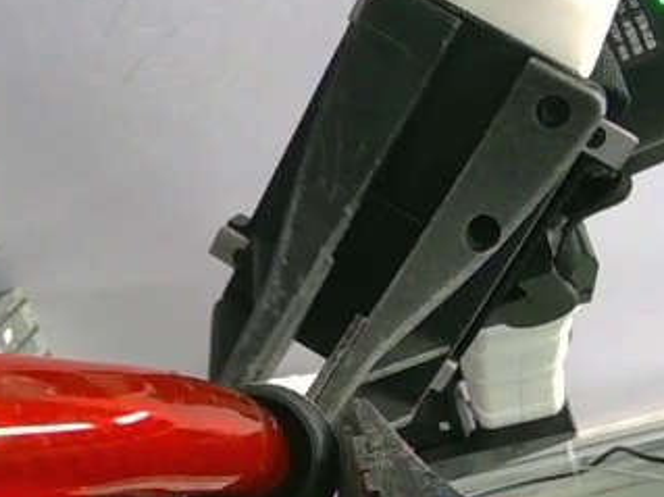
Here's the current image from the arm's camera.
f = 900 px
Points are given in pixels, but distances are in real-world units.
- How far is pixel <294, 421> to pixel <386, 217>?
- roughly 0.125 metres
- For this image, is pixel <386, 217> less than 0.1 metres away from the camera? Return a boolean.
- false
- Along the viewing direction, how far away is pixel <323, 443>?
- roughly 0.122 metres
